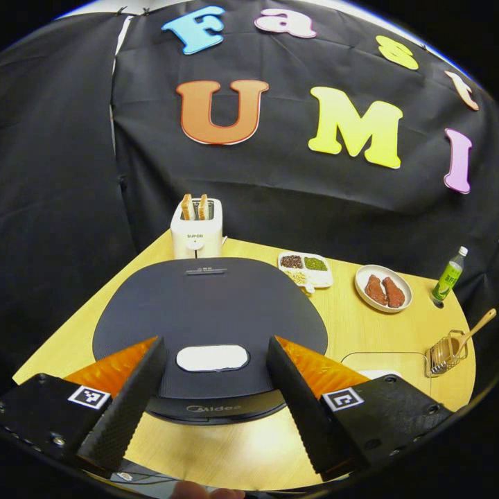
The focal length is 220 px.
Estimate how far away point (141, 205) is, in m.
0.843
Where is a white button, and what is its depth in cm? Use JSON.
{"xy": [211, 358], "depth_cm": 13.3}
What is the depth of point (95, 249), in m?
0.780
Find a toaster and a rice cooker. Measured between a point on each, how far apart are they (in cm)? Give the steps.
Toaster: pixel (197, 227), depth ~ 45.1 cm
Rice cooker: pixel (211, 311), depth ~ 17.4 cm
Gap in the image plane ~ 12.2 cm
Depth gap = 45.1 - 17.4 = 27.7 cm
Straight-line distance = sqrt(gap in the image plane**2 + depth gap**2) = sqrt(12.2**2 + 27.7**2) = 30.3 cm
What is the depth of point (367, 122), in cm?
48.7
